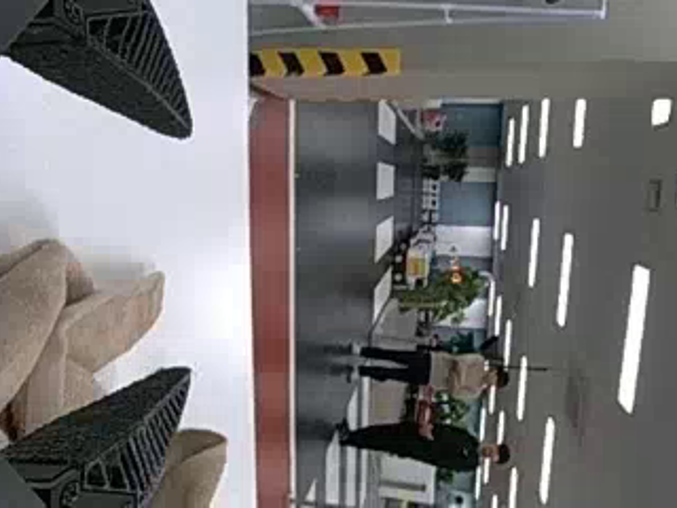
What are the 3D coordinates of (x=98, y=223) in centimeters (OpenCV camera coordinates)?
(-18.0, -2.3, 35.7)

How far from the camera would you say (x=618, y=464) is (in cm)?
390.2

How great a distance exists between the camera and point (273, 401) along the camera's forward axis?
3026 millimetres

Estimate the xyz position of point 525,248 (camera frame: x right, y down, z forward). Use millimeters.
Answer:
(3854, -108, 9141)

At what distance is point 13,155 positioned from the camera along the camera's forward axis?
0.29 meters

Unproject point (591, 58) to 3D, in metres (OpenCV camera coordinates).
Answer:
(1.024, -0.793, 1.766)

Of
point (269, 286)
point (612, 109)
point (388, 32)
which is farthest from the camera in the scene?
point (612, 109)

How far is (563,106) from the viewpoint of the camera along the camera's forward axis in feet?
21.67

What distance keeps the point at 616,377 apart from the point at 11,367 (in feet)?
15.92

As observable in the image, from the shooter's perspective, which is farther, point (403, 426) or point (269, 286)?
point (403, 426)

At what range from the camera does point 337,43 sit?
2006 mm

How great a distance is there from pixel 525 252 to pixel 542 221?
4.936ft

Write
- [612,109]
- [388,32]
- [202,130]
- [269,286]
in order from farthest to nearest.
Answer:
[612,109] → [269,286] → [388,32] → [202,130]

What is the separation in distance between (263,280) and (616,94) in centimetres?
220.1

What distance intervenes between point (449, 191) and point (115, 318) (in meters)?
13.93

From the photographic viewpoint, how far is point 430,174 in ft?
45.78

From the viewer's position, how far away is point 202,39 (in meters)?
0.47

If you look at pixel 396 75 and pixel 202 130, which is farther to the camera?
pixel 396 75

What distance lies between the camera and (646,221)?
364.5 centimetres

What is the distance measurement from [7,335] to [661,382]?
4057mm

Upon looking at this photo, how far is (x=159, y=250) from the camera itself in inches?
16.86

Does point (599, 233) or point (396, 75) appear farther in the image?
point (599, 233)

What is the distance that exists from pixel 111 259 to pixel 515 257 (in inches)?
420.68
